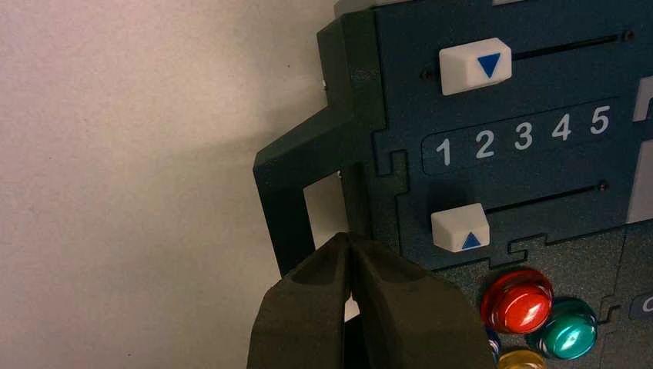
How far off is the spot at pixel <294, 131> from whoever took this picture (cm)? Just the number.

11.3

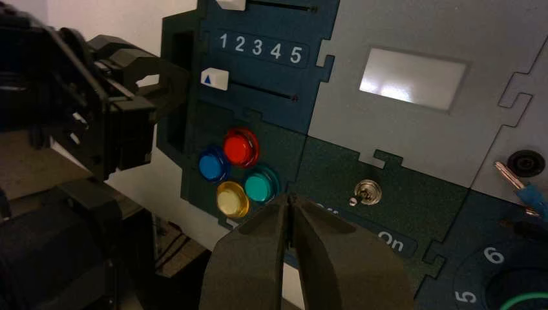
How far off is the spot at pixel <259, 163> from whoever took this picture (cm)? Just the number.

21.1

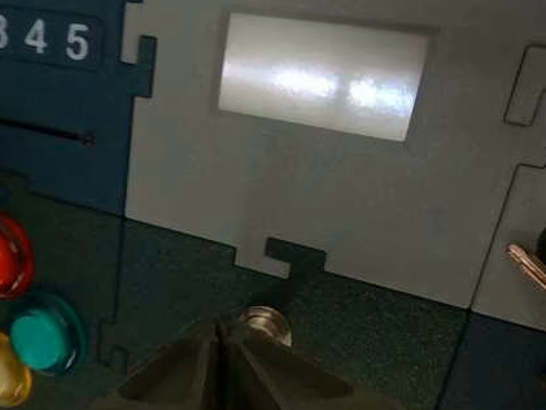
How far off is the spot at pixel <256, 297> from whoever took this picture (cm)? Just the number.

15.8

